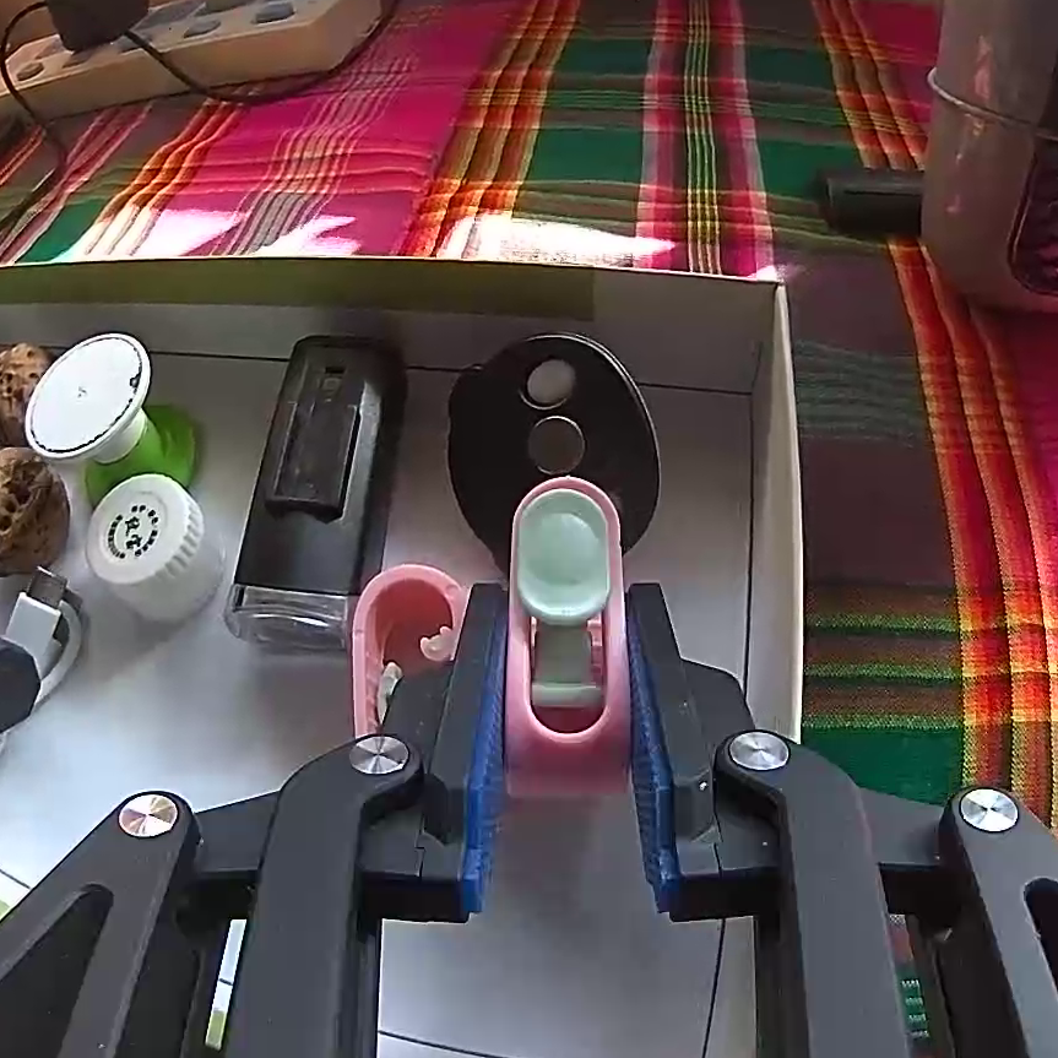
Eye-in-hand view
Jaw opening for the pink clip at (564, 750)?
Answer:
1.7 centimetres
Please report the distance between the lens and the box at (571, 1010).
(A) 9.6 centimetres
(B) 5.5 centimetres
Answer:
A
